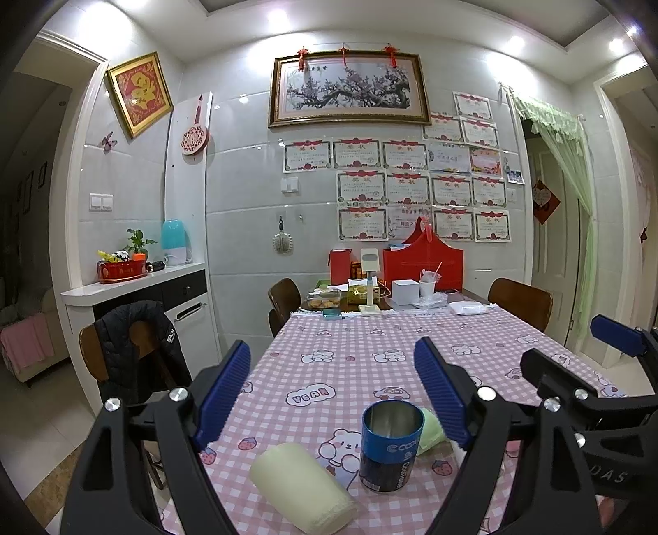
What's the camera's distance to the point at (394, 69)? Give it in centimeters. Roughly 117.1 cm
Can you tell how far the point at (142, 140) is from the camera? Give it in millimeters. Roughly 1078 mm
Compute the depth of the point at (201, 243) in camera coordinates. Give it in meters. Roughly 1.428 m
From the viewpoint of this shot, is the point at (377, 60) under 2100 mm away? Yes
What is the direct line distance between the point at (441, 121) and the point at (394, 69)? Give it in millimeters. Roughly 460 mm
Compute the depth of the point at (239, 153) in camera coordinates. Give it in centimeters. Roughly 134.7 cm
